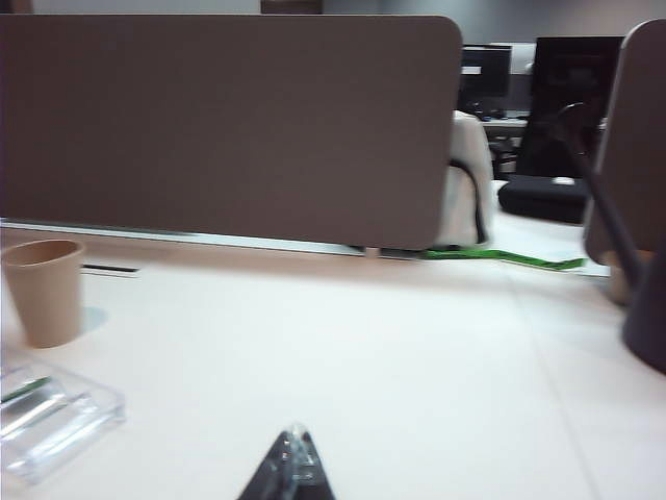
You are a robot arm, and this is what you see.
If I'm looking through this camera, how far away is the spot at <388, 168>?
It's 68.7 centimeters away.
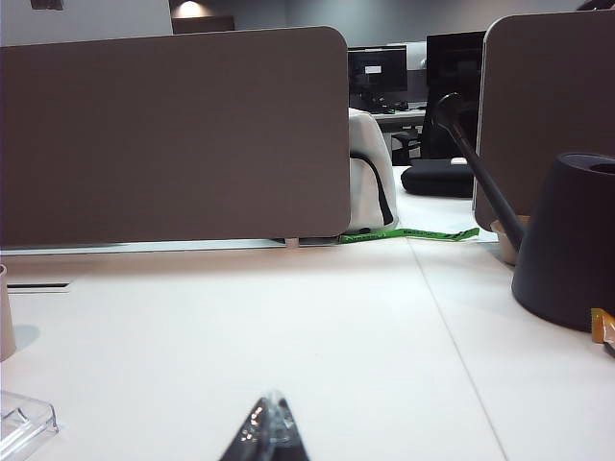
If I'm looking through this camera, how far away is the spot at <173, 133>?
It's 68.6 centimeters away.
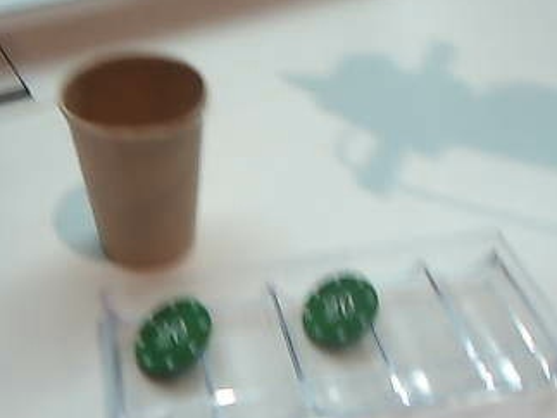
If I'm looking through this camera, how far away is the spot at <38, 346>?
It's 37.4 centimeters away.
